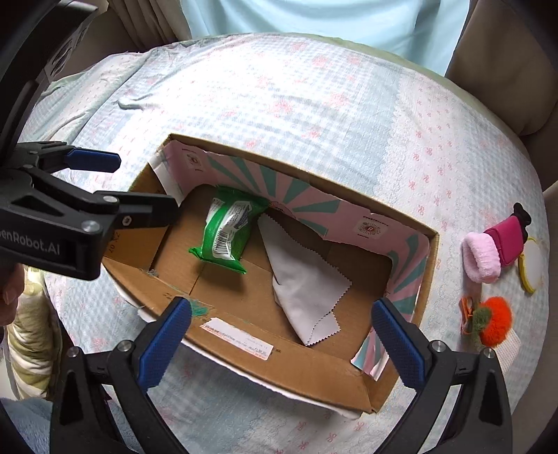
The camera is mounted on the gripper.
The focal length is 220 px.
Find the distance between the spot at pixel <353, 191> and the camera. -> 17.0 cm
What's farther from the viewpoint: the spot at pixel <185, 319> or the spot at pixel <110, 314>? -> The spot at pixel <110, 314>
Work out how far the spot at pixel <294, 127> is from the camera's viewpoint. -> 31.9 cm
